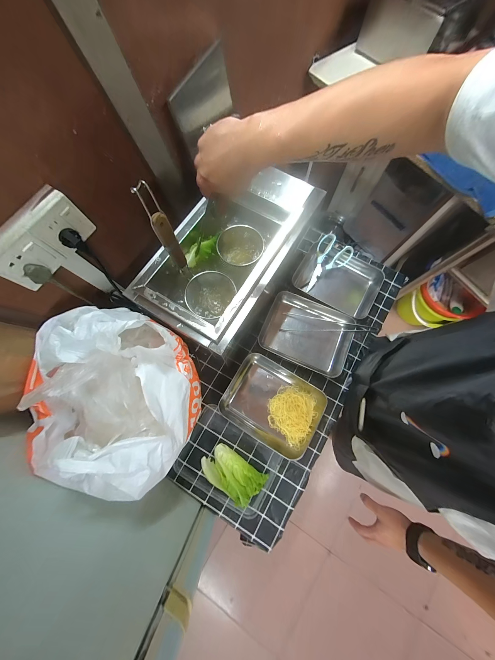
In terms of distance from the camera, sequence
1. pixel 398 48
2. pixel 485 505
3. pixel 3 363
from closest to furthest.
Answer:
pixel 485 505 < pixel 3 363 < pixel 398 48

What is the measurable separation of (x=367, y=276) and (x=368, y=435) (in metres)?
0.511

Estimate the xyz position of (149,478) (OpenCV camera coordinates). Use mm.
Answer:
(-154, 233, 349)

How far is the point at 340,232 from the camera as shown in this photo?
4.693 ft

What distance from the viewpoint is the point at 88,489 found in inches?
14.06

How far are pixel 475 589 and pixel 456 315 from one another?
44.44 inches

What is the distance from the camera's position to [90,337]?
327 millimetres

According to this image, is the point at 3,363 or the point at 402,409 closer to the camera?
the point at 402,409

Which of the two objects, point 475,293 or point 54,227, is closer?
point 54,227

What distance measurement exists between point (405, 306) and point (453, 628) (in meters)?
1.617

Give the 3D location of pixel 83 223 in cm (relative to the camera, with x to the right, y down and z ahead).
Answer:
(-32.2, -21.0, 43.8)

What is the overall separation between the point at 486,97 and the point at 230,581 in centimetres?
172.8

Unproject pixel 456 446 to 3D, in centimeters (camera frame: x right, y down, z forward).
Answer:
(23.5, 13.1, 24.9)

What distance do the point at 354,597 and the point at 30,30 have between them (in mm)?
2076

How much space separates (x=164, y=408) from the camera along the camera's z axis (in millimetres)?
396

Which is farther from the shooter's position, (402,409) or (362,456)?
(362,456)

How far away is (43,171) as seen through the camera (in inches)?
15.07

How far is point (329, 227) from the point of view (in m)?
1.533

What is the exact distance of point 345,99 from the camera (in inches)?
10.01

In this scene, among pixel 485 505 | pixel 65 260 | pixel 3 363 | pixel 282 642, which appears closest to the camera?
pixel 485 505

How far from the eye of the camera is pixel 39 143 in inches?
14.23

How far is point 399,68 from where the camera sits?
236 millimetres

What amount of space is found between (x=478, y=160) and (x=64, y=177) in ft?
2.018
